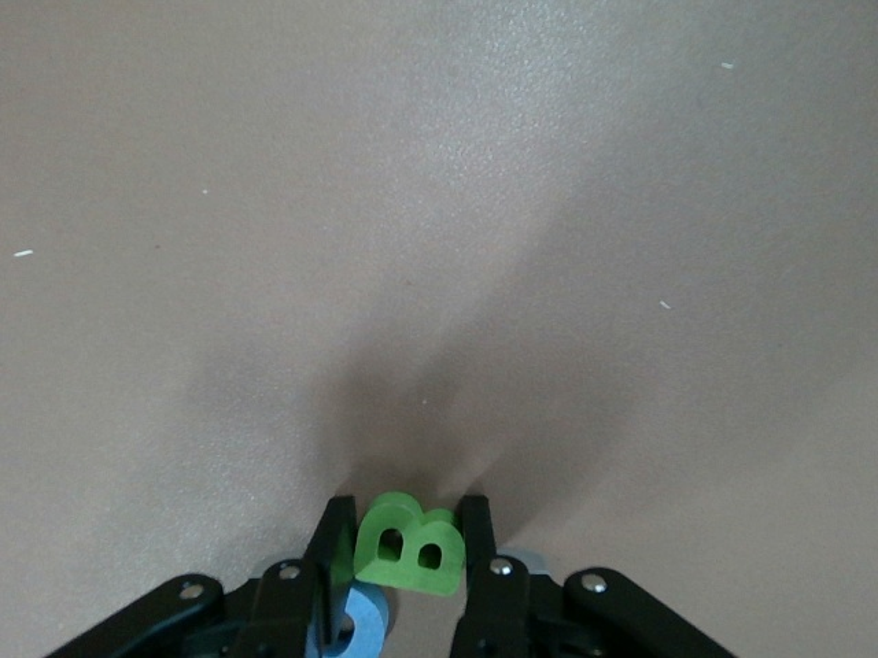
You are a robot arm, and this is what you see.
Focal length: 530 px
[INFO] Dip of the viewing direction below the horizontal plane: 84°
